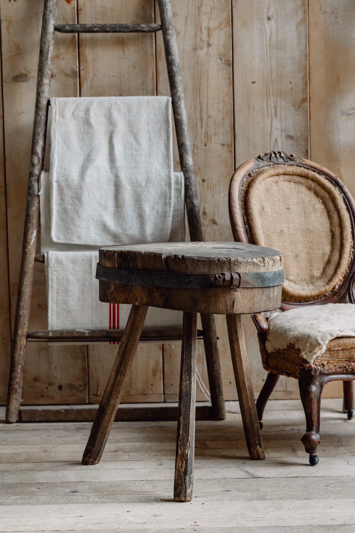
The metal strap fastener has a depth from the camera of 2.13 meters.
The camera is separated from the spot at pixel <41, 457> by 2.56 meters.
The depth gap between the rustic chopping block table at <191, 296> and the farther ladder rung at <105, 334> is 0.67 meters.
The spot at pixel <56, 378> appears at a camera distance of 3.11 meters.
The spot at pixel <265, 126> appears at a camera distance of 3.07 meters.
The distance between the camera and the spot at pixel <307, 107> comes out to 3.06 meters.
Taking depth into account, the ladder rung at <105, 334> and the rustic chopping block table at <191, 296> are 0.75 meters apart.
